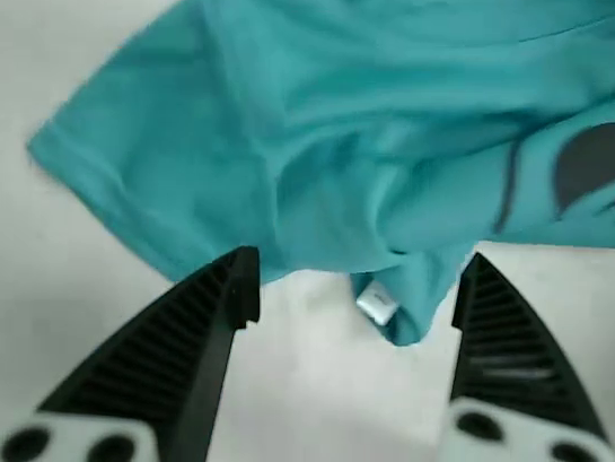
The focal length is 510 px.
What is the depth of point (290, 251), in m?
0.232
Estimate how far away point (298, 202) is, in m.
0.227
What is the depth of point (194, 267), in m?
0.241
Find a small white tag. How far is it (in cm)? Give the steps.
Position in the image: (377, 307)
Edges: (363, 290), (391, 318)
Span in pixels = sqrt((391 - 363)^2 + (318 - 290)^2) = 40 px
True span ≈ 1.9 cm
Depth = focal length * true span / span in pixels = 510 * 1.9 / 40 = 24.2 cm
